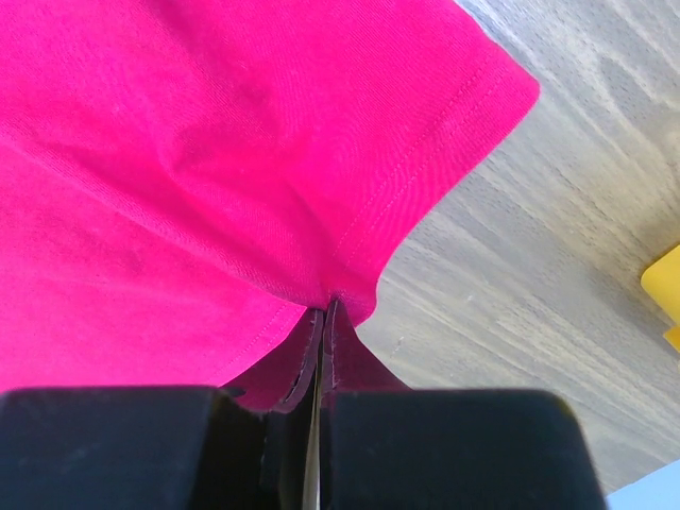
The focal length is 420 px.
Depth check: is the surface at x=422, y=199 in front of the surface at x=98, y=67 from the camera's point of view? Yes or no?
No.
Say the depth of the hem seen at x=356, y=278.
Approximately 17.0 cm.
In the actual world, the surface at x=23, y=50 is how far from the hem seen at x=356, y=278?
Approximately 13.2 cm.
How far apart are the surface at x=422, y=199 and the surface at x=214, y=267 in real space, point to point?
Approximately 8.8 cm.
Estimate how far from the lens the surface at x=554, y=68 is.
Approximately 14.8 cm.
How far is the surface at x=363, y=82 away from the surface at x=98, y=67?
Approximately 8.4 cm.
